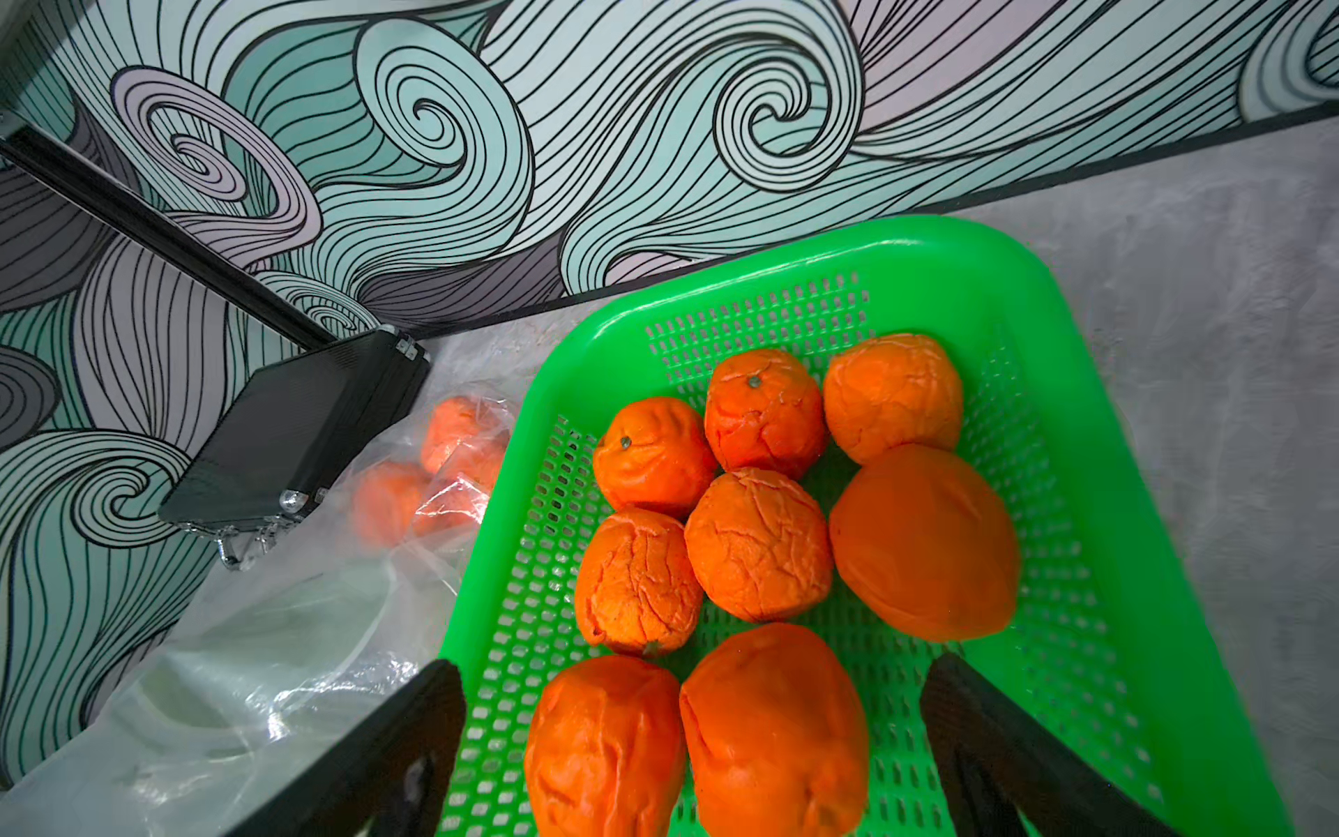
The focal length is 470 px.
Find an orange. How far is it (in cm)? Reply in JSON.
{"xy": [769, 702], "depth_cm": 17.4}
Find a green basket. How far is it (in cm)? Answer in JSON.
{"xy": [1104, 658], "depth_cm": 14.2}
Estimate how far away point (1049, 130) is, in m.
0.33
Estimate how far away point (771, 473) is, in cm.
23.3
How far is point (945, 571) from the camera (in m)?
0.18
